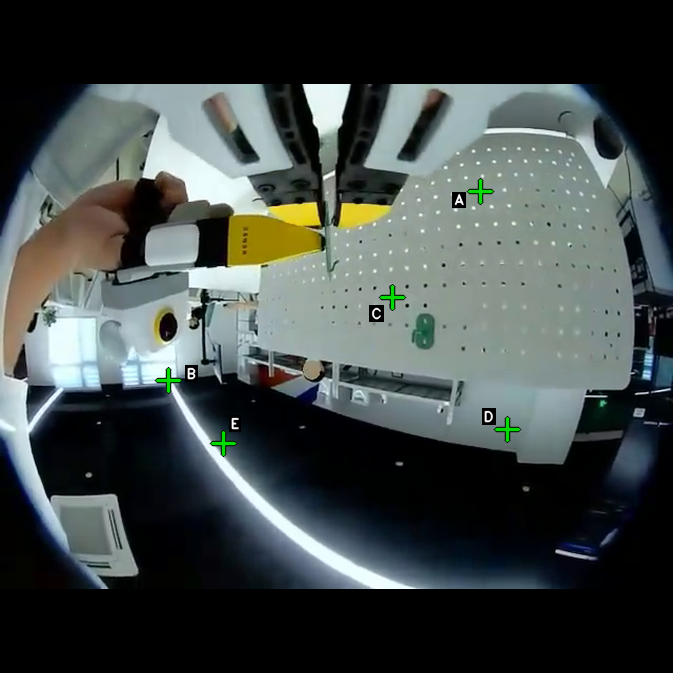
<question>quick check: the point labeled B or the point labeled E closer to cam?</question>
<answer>point labeled E</answer>
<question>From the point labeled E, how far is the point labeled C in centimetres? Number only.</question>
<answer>348.9</answer>
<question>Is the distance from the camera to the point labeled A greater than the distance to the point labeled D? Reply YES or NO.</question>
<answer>NO</answer>
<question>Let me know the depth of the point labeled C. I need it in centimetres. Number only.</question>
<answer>29.5</answer>
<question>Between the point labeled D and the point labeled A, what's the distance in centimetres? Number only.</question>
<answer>291.8</answer>
